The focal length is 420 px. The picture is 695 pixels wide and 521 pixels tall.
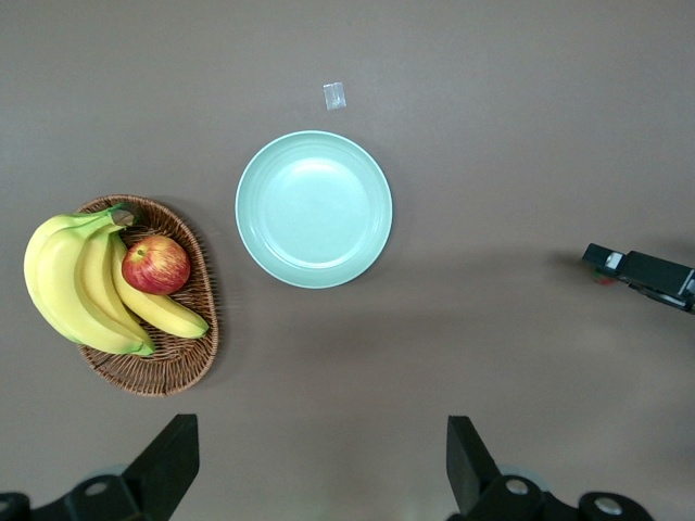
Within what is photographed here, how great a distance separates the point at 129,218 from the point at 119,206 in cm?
2.0

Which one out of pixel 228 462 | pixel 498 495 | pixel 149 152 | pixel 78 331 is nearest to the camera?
pixel 498 495

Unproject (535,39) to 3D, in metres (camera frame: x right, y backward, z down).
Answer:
(0.220, -0.495, -0.268)

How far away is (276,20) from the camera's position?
0.506m

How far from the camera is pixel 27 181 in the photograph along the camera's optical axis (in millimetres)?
564

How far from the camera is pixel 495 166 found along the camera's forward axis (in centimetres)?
52.7

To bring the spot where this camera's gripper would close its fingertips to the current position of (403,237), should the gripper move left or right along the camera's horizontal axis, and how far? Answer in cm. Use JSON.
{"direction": "right", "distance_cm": 7.9}

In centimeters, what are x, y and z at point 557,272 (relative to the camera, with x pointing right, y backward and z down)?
(27.2, -55.1, 1.0)

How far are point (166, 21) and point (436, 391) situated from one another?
1.959ft

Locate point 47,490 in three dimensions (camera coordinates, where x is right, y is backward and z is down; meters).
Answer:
(-0.485, -0.667, 0.359)

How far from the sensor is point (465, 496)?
12.4cm

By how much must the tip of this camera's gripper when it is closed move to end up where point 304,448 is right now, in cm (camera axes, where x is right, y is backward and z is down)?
(-5.9, -46.1, 21.2)

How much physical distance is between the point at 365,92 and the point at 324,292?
262mm

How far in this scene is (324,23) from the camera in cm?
50.4

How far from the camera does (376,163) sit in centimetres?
53.4

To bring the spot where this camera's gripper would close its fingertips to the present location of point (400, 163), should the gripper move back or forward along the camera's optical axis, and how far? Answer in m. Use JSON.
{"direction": "forward", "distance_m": 0.369}

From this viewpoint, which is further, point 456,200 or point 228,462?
point 228,462

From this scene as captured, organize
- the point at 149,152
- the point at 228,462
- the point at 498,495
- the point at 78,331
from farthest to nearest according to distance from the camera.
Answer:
the point at 228,462
the point at 149,152
the point at 78,331
the point at 498,495

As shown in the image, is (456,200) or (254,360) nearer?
(456,200)

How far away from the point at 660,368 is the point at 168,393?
2.230 feet

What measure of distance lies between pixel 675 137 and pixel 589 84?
126mm

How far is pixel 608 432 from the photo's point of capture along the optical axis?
59.3 centimetres

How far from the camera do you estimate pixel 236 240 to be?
565 mm

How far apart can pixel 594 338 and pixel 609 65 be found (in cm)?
34.5

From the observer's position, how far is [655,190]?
523 millimetres

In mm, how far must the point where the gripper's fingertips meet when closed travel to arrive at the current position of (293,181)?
415

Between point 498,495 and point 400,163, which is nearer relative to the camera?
point 498,495
